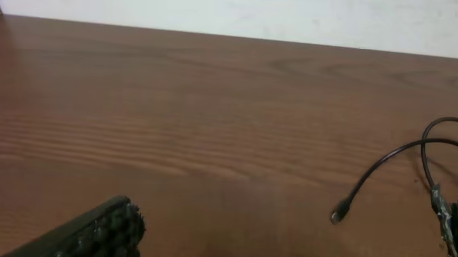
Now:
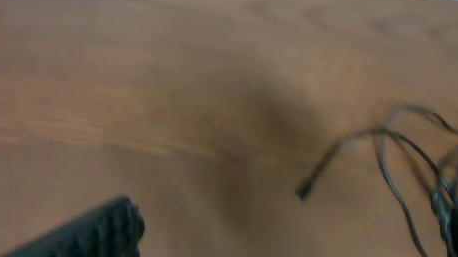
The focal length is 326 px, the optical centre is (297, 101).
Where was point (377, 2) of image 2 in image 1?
[390, 62]
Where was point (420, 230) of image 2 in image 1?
out of view
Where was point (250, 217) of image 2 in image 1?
[275, 237]
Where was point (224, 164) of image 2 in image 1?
[244, 184]
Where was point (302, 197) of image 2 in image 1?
[341, 216]
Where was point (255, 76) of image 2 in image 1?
[277, 111]
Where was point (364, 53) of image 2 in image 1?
[385, 96]
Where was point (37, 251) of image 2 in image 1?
on the gripper
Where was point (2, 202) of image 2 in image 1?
out of view
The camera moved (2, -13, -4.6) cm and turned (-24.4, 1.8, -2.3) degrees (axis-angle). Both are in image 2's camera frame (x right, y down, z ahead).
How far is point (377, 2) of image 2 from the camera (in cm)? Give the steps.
Same point in image 1: (390, 62)
Lens distortion: small
Corrected for the turn = (390, 62) rotated by (24.4, -1.8, 2.3) degrees = (397, -91)
Shift in y = -91 - 2 = -93 px
Pixels from centre = -91 - 101 = -192 px
Depth = (focal length * move down - pixels from centre * move ahead) / shift = (326 * (-13) - (-192) * (-4.6)) / (-93) = (-4238 - 883.2) / (-93) = -5121.2 / (-93) = 55.1 cm
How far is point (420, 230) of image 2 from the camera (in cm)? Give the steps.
Same point in image 1: out of view, so can't triangulate
Estimated depth ~ 35.6 cm
